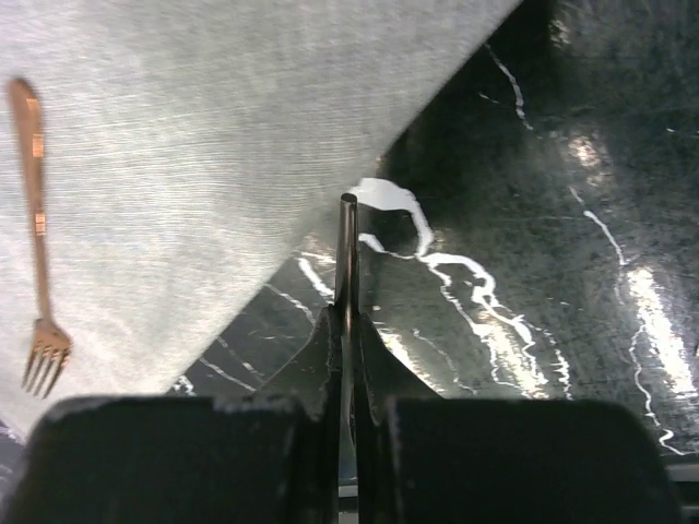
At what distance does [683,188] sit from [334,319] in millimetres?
107

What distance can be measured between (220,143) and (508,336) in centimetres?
13.1

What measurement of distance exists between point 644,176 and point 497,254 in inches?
1.90

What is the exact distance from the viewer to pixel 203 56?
12.8 cm

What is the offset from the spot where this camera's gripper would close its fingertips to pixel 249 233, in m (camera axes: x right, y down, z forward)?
(-0.038, -0.032, 0.014)

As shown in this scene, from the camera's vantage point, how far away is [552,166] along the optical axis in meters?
0.125

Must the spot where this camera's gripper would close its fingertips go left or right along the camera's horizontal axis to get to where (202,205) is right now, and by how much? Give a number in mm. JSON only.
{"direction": "left", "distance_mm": 56}

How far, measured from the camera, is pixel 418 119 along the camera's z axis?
127mm

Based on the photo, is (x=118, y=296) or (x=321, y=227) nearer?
(x=321, y=227)

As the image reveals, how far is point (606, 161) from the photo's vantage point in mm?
120

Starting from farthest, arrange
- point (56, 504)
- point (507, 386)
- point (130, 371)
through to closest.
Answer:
point (130, 371) → point (507, 386) → point (56, 504)

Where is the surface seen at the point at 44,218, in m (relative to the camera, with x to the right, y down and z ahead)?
(-0.142, -0.022, 0.194)

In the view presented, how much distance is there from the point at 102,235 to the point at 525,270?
0.179 m

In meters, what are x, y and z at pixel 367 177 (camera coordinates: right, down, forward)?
(0.005, -0.030, 0.142)

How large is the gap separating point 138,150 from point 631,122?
159mm

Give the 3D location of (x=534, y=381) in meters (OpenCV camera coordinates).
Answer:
(0.078, 0.049, 0.183)

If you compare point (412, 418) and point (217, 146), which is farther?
point (217, 146)

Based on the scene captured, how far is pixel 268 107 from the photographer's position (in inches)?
5.20

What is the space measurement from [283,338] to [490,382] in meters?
0.098

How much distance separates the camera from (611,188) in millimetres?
124

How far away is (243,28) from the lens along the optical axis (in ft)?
0.393

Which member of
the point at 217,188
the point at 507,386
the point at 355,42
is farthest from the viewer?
the point at 507,386

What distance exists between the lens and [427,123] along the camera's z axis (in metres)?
0.127

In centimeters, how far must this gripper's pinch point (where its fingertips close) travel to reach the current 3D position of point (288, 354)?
7.6

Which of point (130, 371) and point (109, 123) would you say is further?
point (130, 371)

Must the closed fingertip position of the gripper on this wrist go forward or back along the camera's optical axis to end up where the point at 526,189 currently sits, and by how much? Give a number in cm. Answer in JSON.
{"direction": "back", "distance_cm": 1.8}

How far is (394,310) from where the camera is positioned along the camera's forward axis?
0.582 feet
